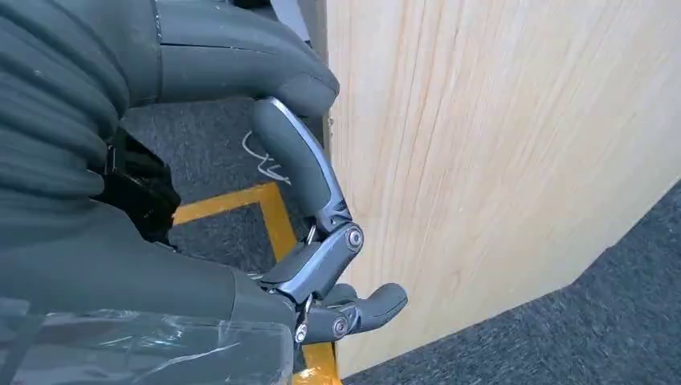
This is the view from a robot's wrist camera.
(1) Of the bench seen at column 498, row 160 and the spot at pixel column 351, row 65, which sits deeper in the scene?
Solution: The bench seen at column 498, row 160
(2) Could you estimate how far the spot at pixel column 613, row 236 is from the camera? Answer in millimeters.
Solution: 630 millimetres
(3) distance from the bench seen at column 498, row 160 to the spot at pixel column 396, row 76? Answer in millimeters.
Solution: 162 millimetres
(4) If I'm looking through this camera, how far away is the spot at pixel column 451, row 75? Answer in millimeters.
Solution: 240 millimetres
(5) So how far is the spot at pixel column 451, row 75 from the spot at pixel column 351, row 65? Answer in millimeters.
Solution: 77 millimetres
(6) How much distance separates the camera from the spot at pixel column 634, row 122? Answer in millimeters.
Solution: 366 millimetres
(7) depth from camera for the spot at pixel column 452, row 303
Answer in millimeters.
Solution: 588 millimetres
